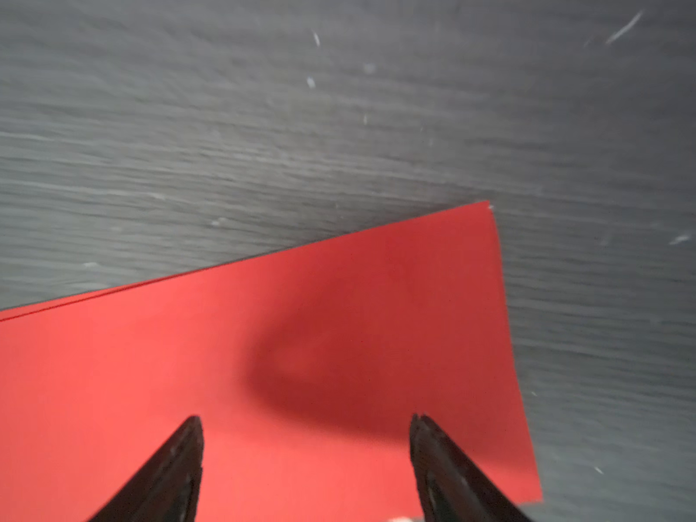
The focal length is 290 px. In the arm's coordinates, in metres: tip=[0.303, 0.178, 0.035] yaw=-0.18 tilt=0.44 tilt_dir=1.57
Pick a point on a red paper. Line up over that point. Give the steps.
Red paper: pixel (308, 343)
Spot straight below the gripper: (321, 398)
Error right in the image ≈ -0.005 m
Error up in the image ≈ 0.020 m
Image right, in the arm's axes = (cos(yaw), sin(yaw)) = (cos(-0.18), sin(-0.18)) = (0.984, -0.179)
Image up, in the arm's axes = (-sin(yaw), cos(yaw)) = (0.179, 0.984)
Move = error right × image right + error up × image up = -0.005 × (0.984, -0.179) + 0.020 × (0.179, 0.984) = (-0.001, 0.021) m
New position = tip + move = (0.303, 0.178) + (-0.001, 0.021) = (0.302, 0.199) m
Distance to move = √((-0.001)² + 0.021²) = 0.021 m
Lined up already (within 0.02 m)? 0.021 ≥ 0.02, so no
